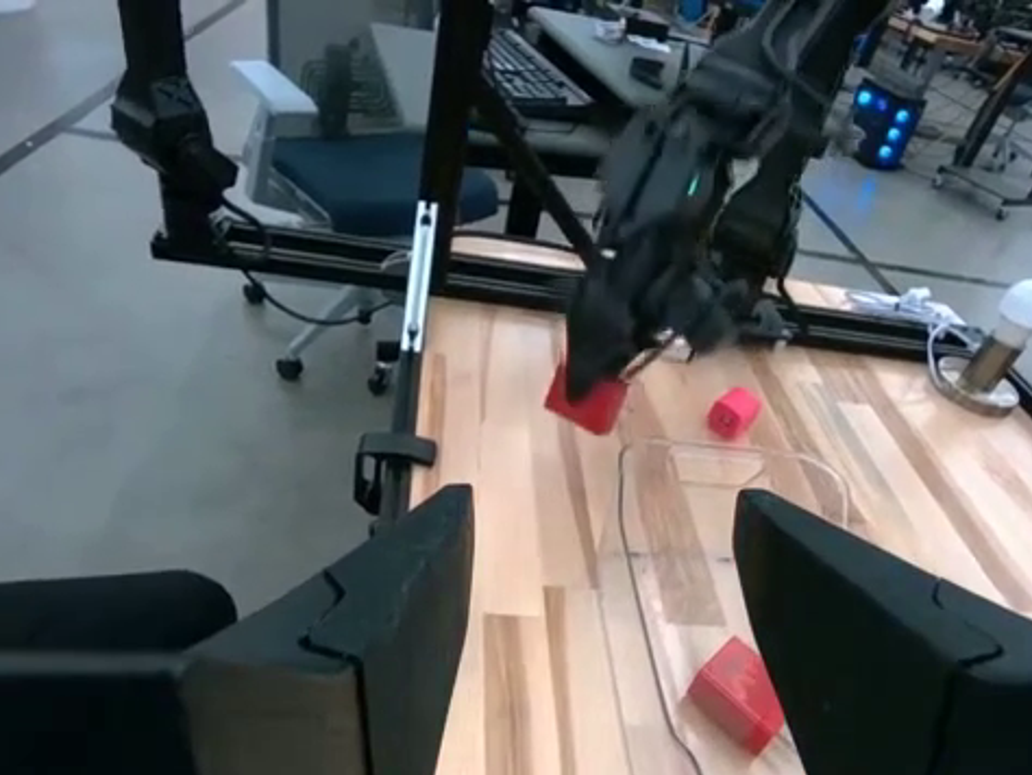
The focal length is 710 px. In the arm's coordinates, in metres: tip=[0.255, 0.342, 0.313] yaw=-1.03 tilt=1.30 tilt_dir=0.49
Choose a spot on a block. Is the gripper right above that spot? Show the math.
Block: pixel (730, 693)
Going straight down, the gripper lands: below the image
Offset right in the image ≈ 0.160 m
Offset up in the image ≈ 0.164 m
Image right, in the arm's axes = (cos(yaw), sin(yaw)) = (cos(-1.03), sin(-1.03)) = (0.515, -0.857)
Image up, in the arm's axes = (-sin(yaw), cos(yaw)) = (0.857, 0.515)
Move = offset right · image right + offset up · image up = 0.160 · (0.515, -0.857) + 0.164 · (0.857, 0.515) = (0.223, -0.053) m
Goal = tip + move = (0.255, 0.342) + (0.223, -0.053) = (0.478, 0.289) m
Distance to move = √(0.223² + (-0.053)²) = 0.229 m
Lined up (within 0.02 m)? 0.229 ≥ 0.02, so no
